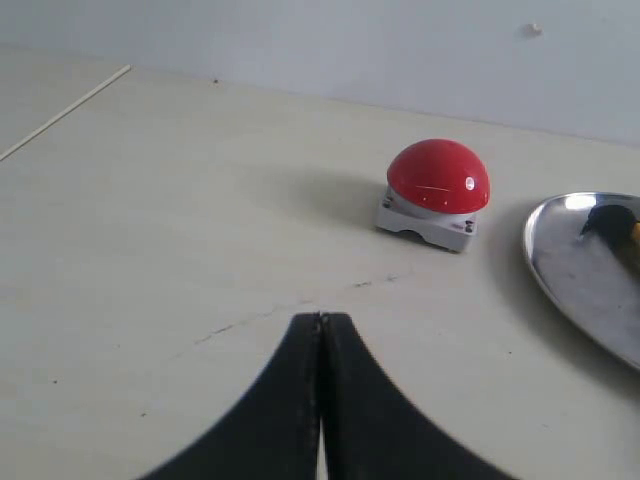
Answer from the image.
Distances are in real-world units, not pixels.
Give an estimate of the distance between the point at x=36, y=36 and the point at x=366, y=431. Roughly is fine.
32 in.

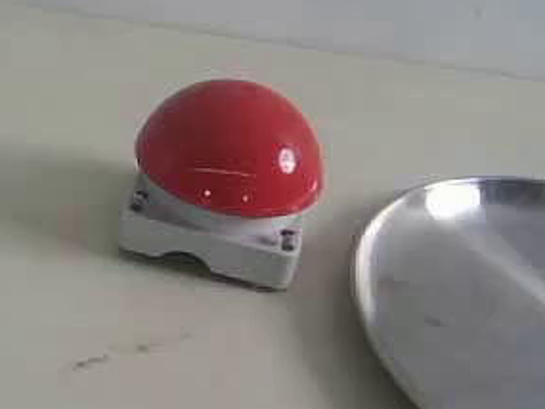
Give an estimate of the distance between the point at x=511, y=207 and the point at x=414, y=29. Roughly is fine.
8 in.

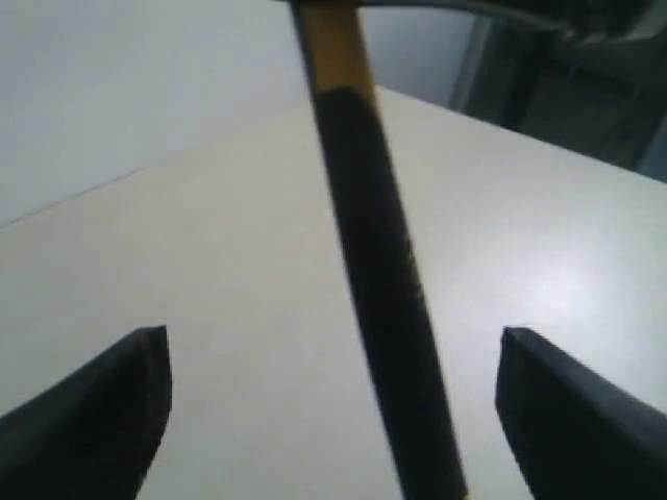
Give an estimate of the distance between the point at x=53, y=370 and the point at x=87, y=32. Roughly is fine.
10 in.

